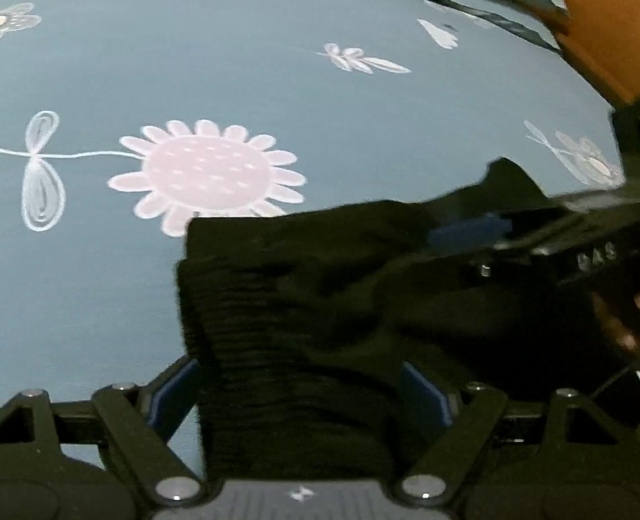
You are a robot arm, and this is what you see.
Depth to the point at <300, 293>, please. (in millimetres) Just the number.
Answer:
206
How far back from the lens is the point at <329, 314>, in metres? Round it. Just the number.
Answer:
0.21
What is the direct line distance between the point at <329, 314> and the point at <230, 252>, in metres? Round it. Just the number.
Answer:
0.06
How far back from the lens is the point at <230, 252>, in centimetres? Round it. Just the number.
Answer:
22
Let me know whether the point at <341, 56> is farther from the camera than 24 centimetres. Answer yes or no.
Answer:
Yes
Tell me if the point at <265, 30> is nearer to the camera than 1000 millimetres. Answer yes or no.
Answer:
Yes
